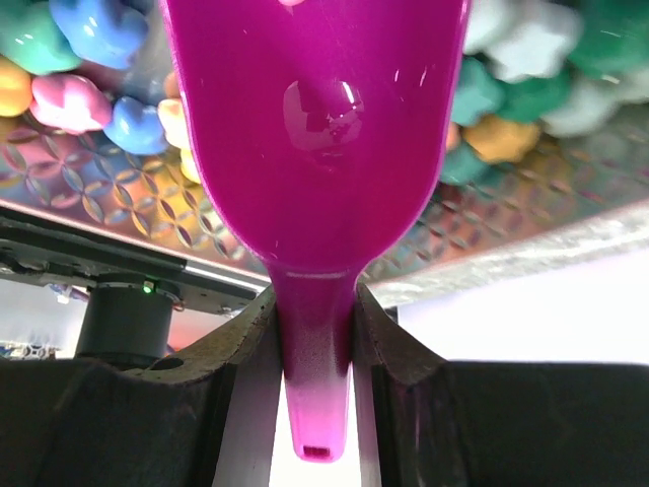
Query: By how much does the camera's distance to the spot at (18, 306) exceed its distance to the spot at (231, 118)?
a: 31.1cm
b: 13.5cm
c: 20.5cm
Result: a
Query: By how much does the camera's distance to the spot at (431, 296) exceed its distance to the spot at (322, 415)?
a: 13.0cm
b: 26.5cm
c: 3.1cm
d: 6.4cm
Result: b
Query: By how much does the camera's distance to the spot at (79, 300) exceed its distance to the spot at (119, 190)?
a: 113.9cm
b: 40.8cm
c: 24.4cm
d: 68.2cm
Result: c
Query: Camera distance of the spot at (238, 200)?
a: 9.5cm
b: 5.8cm
Result: a
Query: What's the straight distance from the spot at (18, 306) over to the spot at (119, 190)?
a: 161.8cm
b: 58.3cm
c: 97.1cm
d: 35.0cm
Result: d
Query: Distance between the spot at (79, 300) and the spot at (238, 200) please
a: 153.2cm
b: 96.8cm
c: 38.7cm
d: 61.2cm
Result: c
Query: What's the length of the vector from the spot at (231, 118) to the spot at (431, 296)?
a: 34.1cm
b: 58.7cm
Result: a
